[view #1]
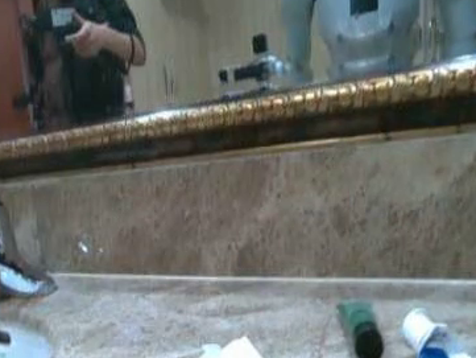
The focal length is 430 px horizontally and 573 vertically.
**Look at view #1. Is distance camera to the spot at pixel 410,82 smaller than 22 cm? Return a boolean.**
False

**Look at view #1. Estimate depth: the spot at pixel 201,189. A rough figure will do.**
59 cm

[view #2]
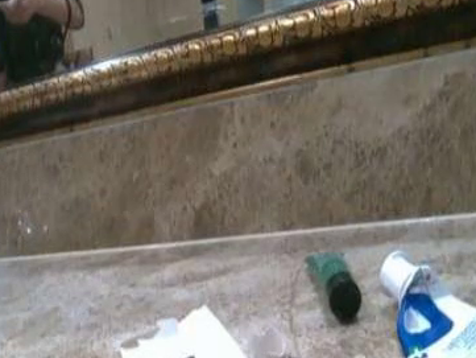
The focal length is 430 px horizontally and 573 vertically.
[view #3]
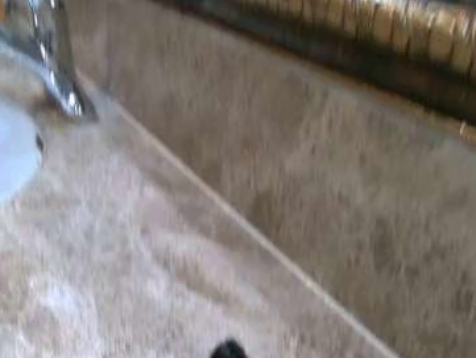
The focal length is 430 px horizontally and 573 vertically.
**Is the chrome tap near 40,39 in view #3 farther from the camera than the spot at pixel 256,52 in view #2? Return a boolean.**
True

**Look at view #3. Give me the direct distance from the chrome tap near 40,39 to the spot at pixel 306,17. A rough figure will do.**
42 cm

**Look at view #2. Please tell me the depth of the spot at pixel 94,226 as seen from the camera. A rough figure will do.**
57 cm

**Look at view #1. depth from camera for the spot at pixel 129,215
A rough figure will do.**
64 cm

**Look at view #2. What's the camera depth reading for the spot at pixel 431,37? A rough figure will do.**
43 cm

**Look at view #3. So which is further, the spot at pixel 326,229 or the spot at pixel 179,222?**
The spot at pixel 179,222

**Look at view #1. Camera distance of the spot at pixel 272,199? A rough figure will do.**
55 cm

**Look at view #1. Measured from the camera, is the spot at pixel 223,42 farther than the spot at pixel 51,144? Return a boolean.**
True

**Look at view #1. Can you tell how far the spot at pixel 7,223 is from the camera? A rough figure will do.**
64 cm

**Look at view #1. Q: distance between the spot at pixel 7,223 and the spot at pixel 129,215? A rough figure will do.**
19 cm

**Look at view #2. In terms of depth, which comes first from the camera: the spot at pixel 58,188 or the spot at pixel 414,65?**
The spot at pixel 414,65

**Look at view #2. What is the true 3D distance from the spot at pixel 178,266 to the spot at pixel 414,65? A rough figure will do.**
29 cm

